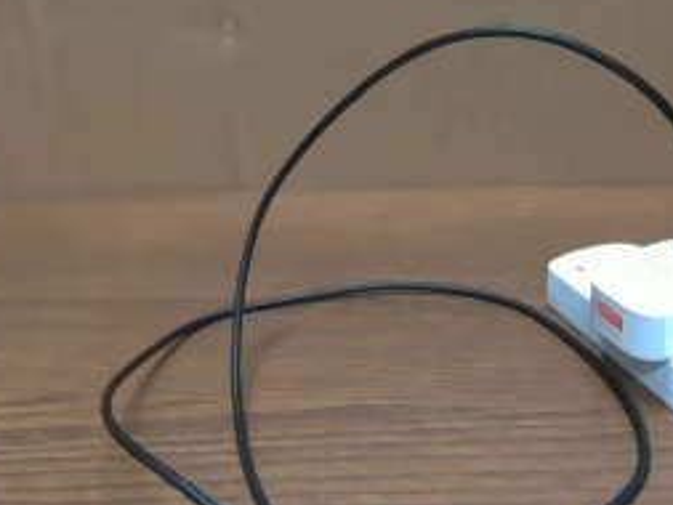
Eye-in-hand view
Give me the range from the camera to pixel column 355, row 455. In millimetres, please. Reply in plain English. The camera is separated from pixel column 355, row 455 by 383 mm.
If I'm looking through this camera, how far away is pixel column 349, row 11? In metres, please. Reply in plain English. The depth of pixel column 349, row 11 is 0.589 m.
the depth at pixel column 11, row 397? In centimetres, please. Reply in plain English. From the lens, pixel column 11, row 397 is about 44.2 cm away.
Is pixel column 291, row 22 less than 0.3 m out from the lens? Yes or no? No.
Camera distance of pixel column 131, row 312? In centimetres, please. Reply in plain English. The distance between the lens and pixel column 131, row 312 is 50.6 cm.
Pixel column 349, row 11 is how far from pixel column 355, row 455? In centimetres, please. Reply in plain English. The distance from pixel column 355, row 455 to pixel column 349, row 11 is 32.8 cm.
